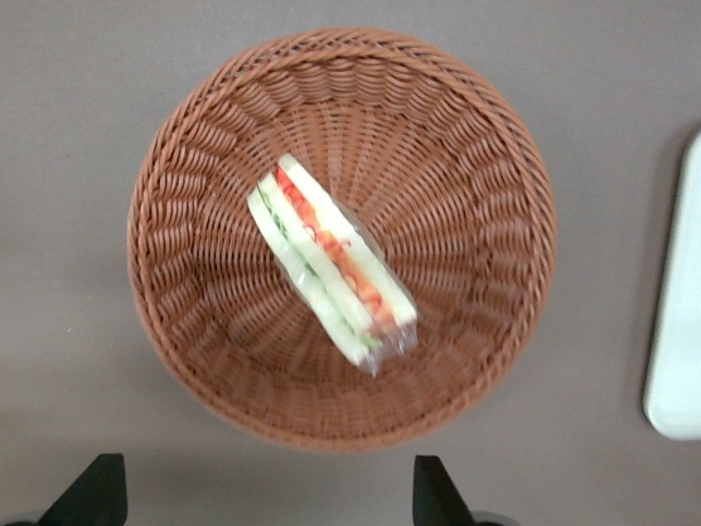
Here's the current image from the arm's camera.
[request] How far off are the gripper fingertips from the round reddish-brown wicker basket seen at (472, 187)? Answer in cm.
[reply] 27.5
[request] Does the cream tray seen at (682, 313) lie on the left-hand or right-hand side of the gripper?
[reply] right
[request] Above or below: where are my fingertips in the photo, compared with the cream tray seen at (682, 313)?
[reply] Below
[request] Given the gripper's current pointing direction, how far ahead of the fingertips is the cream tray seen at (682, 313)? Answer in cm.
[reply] 24.0
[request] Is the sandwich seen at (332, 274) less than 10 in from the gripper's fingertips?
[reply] Yes
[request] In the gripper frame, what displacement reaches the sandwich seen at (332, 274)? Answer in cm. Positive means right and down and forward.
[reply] [2.6, -4.9, 13.9]
